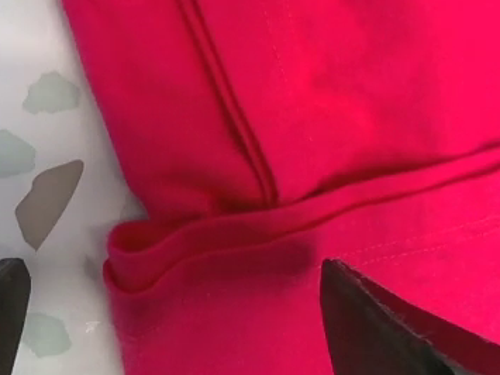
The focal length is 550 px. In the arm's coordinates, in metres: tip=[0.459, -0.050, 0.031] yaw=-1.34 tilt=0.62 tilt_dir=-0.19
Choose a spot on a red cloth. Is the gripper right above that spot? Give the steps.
Red cloth: pixel (359, 48)
Going straight down, the gripper lands at: (167, 263)
Error right in the picture: about 0.054 m
Error up in the picture: about 0.057 m
Picture right, in the arm's axes = (cos(yaw), sin(yaw)) = (cos(-1.34), sin(-1.34)) = (0.229, -0.973)
Picture up, in the arm's axes = (-sin(yaw), cos(yaw)) = (0.973, 0.229)
Move = error right * picture right + error up * picture up = 0.054 * (0.229, -0.973) + 0.057 * (0.973, 0.229) = (0.068, -0.039) m
New position = tip + move = (0.459, -0.050) + (0.068, -0.039) = (0.527, -0.089) m
Distance to move = sqrt(0.068^2 + (-0.039)^2) = 0.078 m
Lined up (within 0.02 m)? 0.078 >= 0.02, so no
